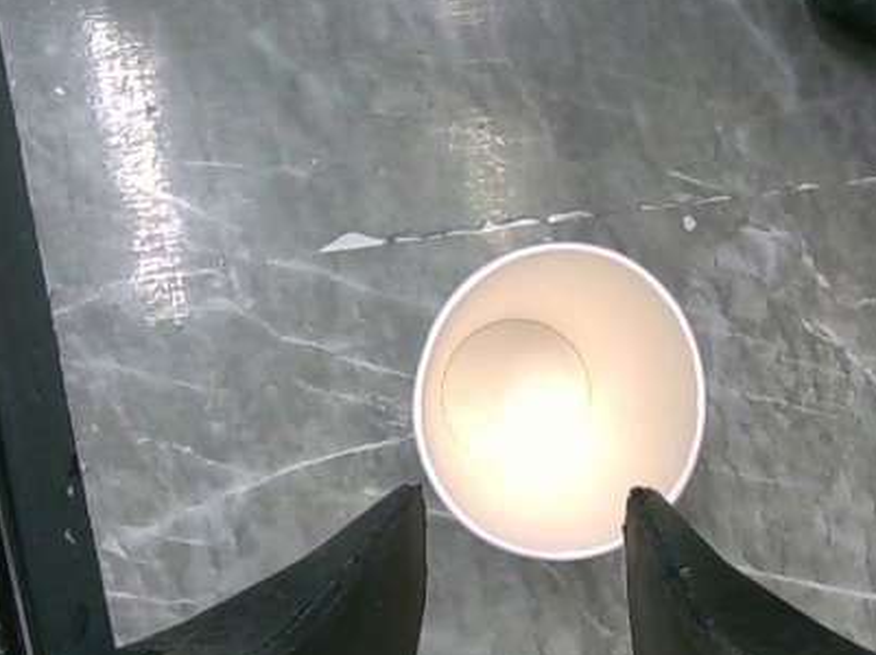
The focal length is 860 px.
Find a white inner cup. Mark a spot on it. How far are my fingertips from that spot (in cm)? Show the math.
Where the fingertips would meet: pixel (525, 508), depth ≈ 14.9 cm
White inner cup: pixel (562, 374), depth ≈ 35.2 cm
Forward = object depth - fingertip depth = 35.2 - 14.9 = 20.3 cm
Right of the fingertips ≈ 0.8 cm
Down from the fingertips ≈ -2.9 cm
Straight-line distance = √(forward² + right² + down²) = √(20.3² + 0.8² + (-2.9)²) = 20.5 cm
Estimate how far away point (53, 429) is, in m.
0.326
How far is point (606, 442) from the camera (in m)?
0.334
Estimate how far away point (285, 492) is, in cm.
34.0
